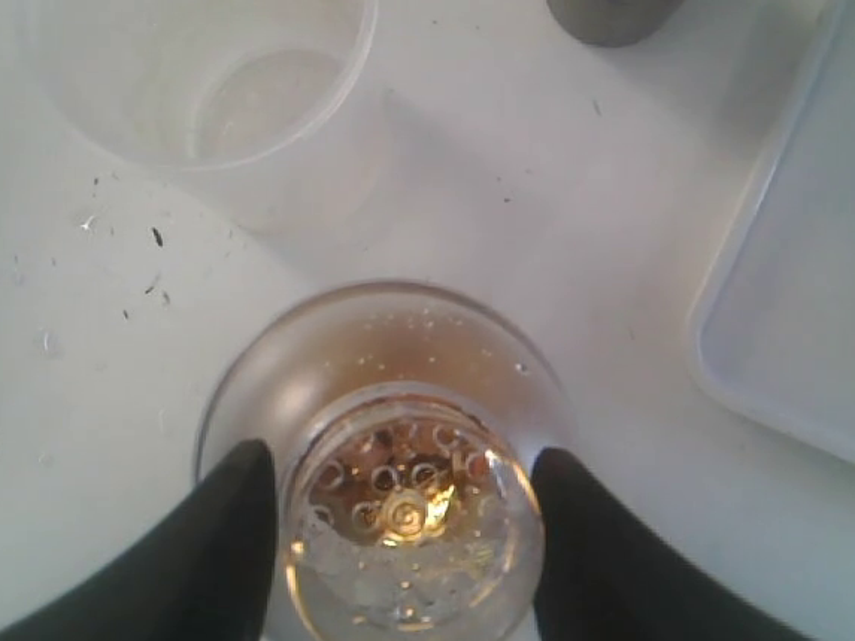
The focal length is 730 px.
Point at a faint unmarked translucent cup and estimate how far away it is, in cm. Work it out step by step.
Location: (211, 90)
Edge pixels: (42, 84), (352, 84)
Apparent size = 352 − 42 = 310 px
Real size ≈ 12.8 cm
Distance = focal length × real size ÷ apparent size = 730 × 12.8 ÷ 310 = 30.1 cm
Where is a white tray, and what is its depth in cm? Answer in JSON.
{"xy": [800, 285], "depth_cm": 31.2}
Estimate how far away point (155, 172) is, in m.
0.326
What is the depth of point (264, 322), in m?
0.319
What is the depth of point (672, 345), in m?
0.313
